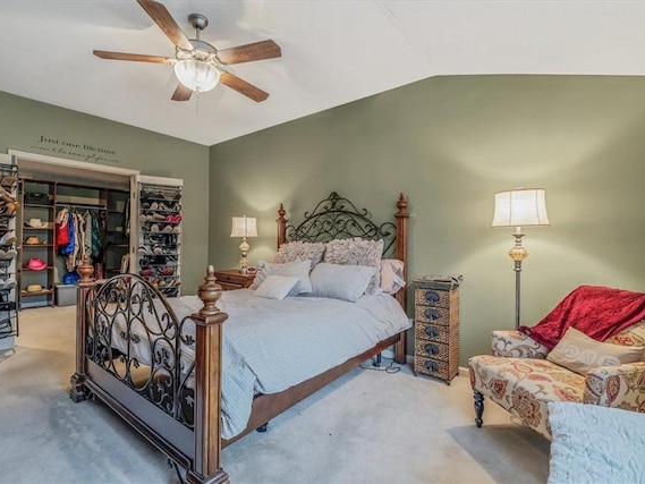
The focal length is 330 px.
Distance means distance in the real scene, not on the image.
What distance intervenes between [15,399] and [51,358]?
0.93 m

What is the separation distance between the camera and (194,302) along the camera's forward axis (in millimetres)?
2504

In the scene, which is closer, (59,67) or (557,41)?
(557,41)

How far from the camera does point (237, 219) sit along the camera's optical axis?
14.3 feet

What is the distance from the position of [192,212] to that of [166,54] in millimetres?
2882

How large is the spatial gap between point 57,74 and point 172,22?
7.23 feet

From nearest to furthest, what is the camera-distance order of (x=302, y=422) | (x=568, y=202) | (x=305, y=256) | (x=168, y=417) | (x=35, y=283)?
(x=168, y=417)
(x=302, y=422)
(x=568, y=202)
(x=305, y=256)
(x=35, y=283)

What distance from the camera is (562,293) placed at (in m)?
2.65

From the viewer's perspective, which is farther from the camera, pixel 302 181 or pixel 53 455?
pixel 302 181

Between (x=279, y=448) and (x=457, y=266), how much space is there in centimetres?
215

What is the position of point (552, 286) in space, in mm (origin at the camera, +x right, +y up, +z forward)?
(1825, -351, 2695)

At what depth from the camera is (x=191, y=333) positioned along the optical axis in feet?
5.79

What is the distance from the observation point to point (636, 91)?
2.41 meters

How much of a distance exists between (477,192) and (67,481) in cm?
340

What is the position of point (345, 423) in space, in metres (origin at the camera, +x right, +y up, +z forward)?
(0.15, -1.20, 2.21)

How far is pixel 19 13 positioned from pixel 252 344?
2884 mm

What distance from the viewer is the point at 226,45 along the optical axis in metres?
2.67

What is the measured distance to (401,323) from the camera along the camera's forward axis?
3103 mm

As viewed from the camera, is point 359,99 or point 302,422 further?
point 359,99

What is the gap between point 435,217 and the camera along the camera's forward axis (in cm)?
323

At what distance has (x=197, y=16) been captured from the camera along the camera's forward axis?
7.36 ft

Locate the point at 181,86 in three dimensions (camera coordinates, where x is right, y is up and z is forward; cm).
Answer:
(-116, 128, 269)

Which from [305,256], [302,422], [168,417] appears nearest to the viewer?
[168,417]
